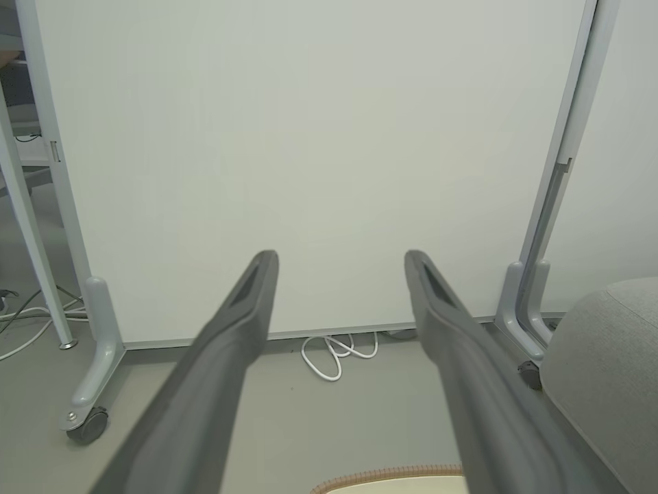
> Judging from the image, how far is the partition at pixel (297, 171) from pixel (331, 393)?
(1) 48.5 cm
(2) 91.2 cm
(1) 48.5 cm
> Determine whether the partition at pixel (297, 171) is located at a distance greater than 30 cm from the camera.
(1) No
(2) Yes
(2) Yes
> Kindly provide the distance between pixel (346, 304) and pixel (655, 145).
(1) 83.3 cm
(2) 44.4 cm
(1) 83.3 cm
